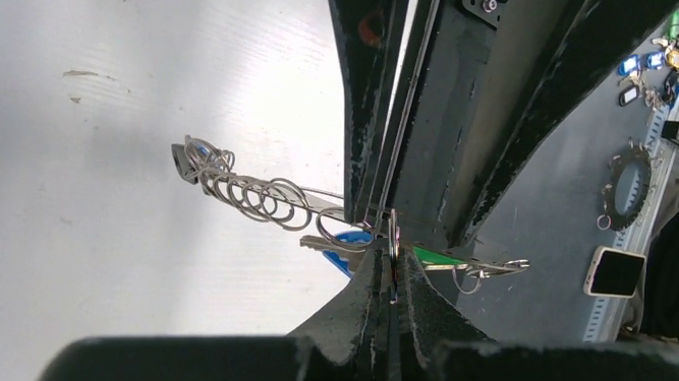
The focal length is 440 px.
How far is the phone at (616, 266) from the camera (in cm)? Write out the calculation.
Physical size ≈ 8.0 cm
Opposite edges: (609, 296), (620, 249)
Size in the image = √((620 - 609)² + (296 - 249)²) = 48 px
Distance from the camera = focal length × physical size / size in the image = 440 × 8.0 / 48 = 73.3 cm
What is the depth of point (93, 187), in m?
0.289
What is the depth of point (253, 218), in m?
0.356
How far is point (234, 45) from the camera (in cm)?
31.9
